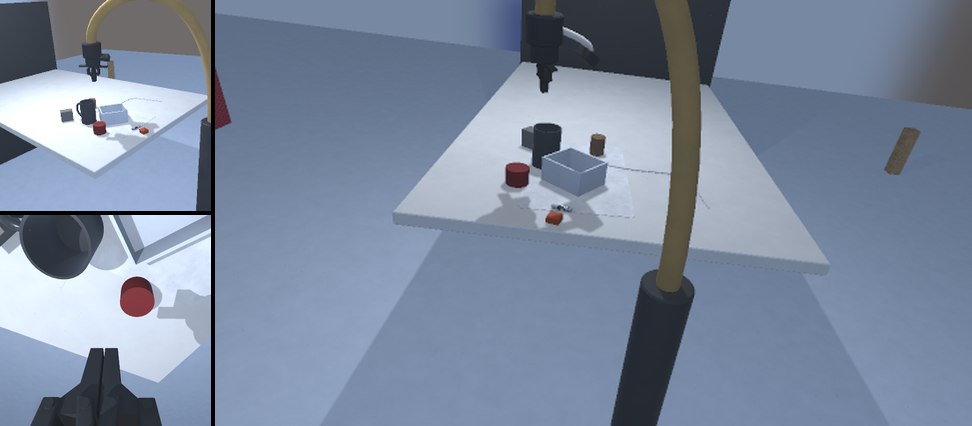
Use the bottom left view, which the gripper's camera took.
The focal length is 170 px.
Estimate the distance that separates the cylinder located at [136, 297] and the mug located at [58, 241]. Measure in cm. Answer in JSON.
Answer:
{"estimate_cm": 13.4}
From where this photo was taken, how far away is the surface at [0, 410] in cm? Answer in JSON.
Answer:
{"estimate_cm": 211.9}
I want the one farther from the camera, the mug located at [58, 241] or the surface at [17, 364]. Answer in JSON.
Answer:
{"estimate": "surface at [17, 364]"}
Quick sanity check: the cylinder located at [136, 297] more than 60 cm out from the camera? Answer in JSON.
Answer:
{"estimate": false}
